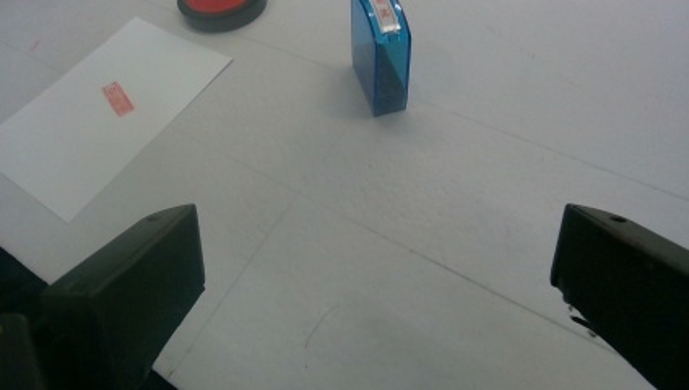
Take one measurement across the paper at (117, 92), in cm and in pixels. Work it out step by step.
Physical size ~ 14.6 cm
Opposite edges: (22, 186), (175, 35)
Size in the image = sqrt((175 - 22)**2 + (186 - 35)**2) = 215 px
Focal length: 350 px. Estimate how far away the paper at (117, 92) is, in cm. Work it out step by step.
Depth = focal length * physical size / size in the image = 350 * 14.6 / 215 = 23.8 cm
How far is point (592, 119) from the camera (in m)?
0.207
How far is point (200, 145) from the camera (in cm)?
22.0
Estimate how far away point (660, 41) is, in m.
0.231
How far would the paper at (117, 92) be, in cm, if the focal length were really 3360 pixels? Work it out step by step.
Depth = focal length * physical size / size in the image = 3360 * 14.6 / 215 = 228.2 cm
